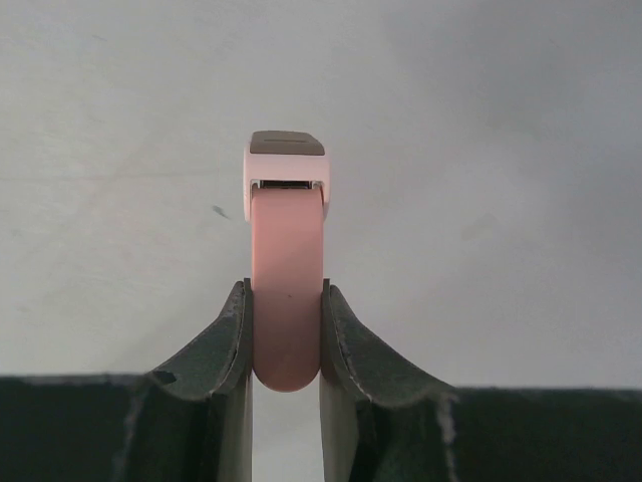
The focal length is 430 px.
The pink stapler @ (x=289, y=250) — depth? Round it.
13 cm.
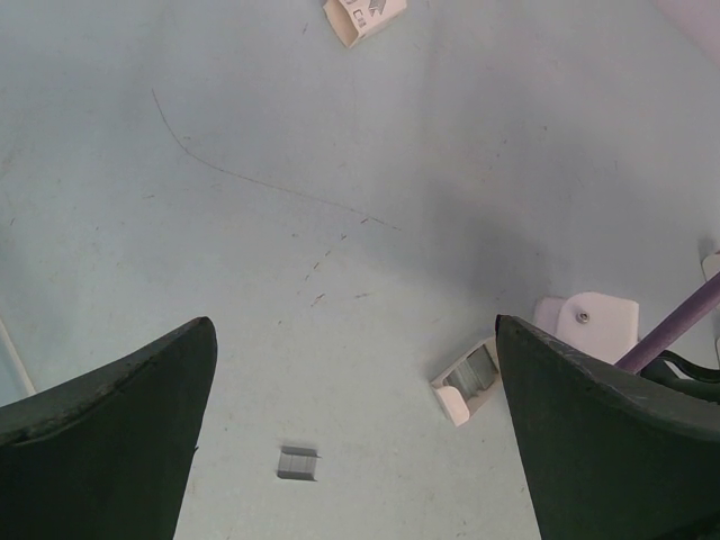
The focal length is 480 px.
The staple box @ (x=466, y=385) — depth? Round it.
33 cm.
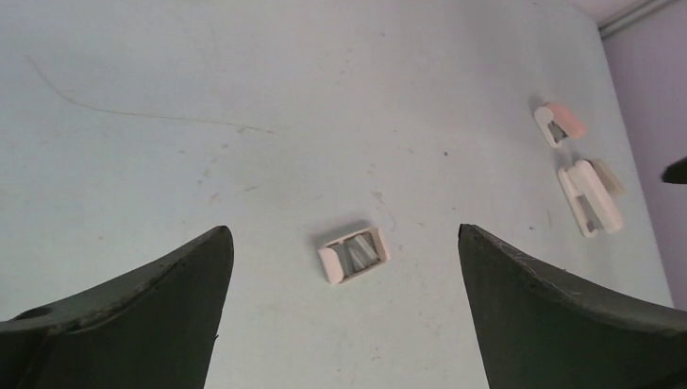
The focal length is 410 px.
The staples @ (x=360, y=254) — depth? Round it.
34 cm.
